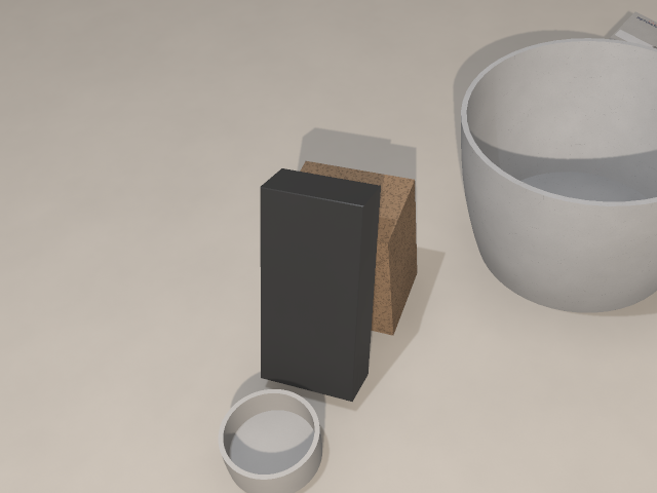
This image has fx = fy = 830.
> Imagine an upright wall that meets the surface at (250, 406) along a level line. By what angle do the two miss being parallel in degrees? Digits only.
1
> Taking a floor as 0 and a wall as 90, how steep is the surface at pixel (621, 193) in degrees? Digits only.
0
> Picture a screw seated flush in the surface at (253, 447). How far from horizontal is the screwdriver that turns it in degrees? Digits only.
90
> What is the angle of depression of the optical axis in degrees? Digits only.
46
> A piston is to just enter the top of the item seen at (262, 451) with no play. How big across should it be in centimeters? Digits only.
5.3
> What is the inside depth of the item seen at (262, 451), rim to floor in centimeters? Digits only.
1.8
